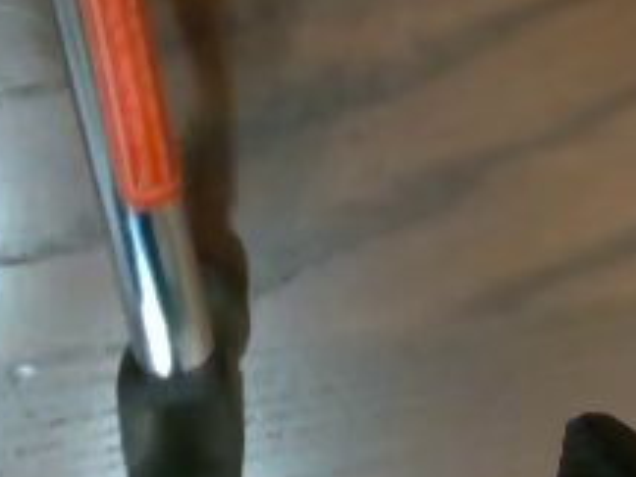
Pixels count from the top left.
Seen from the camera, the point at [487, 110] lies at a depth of 13.5 cm.
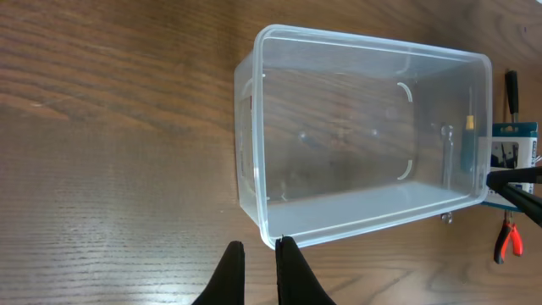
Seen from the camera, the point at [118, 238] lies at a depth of 26.5 cm.
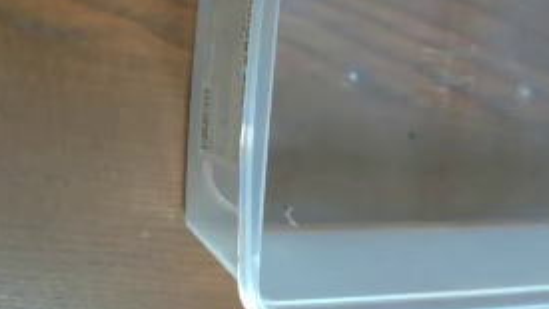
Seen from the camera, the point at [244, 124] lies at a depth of 21.1 cm.
